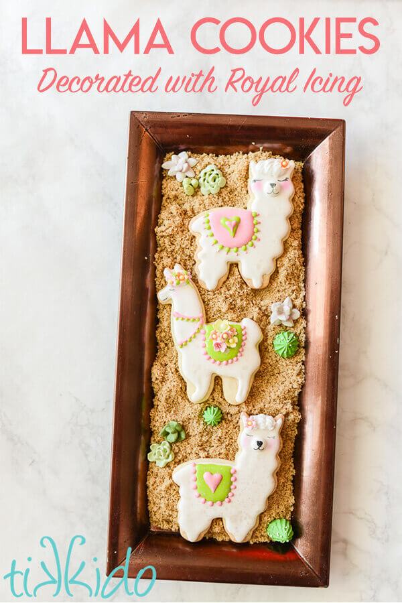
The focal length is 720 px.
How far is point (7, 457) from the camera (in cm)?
65.7
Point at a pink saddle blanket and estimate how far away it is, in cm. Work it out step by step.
Position in the image: (232, 226)
Edge pixels: (210, 218), (253, 233)
Span in the image = sqrt((253 - 210)^2 + (233 - 218)^2) = 46 px
Actual span ≈ 3.9 cm
Distance from the camera = focal length * actual span / span in the image = 720 * 3.9 / 46 = 61.0 cm
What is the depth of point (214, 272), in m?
0.611
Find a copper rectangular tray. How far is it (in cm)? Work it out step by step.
Position in the image: (143, 350)
Edge pixels: (220, 581), (237, 115)
Span in the image = sqrt((237 - 220)^2 + (581 - 115)^2) = 466 px
Actual span ≈ 38.7 cm
Distance from the camera = focal length * actual span / span in the image = 720 * 38.7 / 466 = 59.8 cm
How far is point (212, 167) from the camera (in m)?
0.618
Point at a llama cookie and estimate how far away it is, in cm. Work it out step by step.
Position in the image: (210, 343)
Edge pixels: (164, 271), (244, 399)
Span in the image = sqrt((244 - 164)^2 + (399 - 271)^2) = 151 px
Actual span ≈ 12.7 cm
Distance from the camera = focal length * actual span / span in the image = 720 * 12.7 / 151 = 60.6 cm
